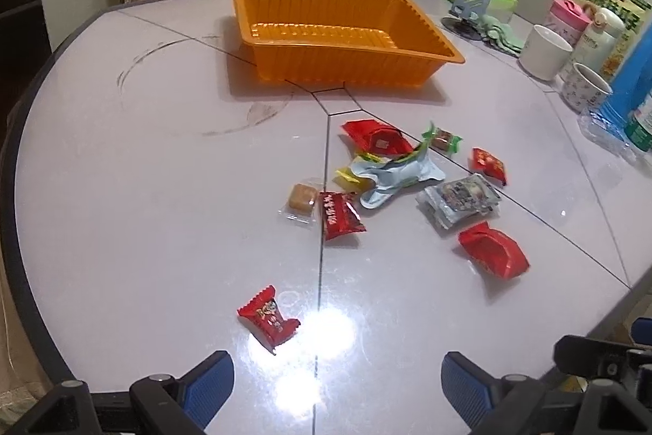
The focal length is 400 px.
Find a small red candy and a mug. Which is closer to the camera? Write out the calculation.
Small red candy: pixel (262, 311), depth ~ 27.6 cm
Mug: pixel (547, 51), depth ~ 57.7 cm
Depths: 27.6 < 57.7
Closer: small red candy
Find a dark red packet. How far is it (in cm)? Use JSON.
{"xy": [340, 216], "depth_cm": 33.8}
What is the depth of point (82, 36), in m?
0.44
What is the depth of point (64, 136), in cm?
33.8
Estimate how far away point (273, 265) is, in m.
0.32
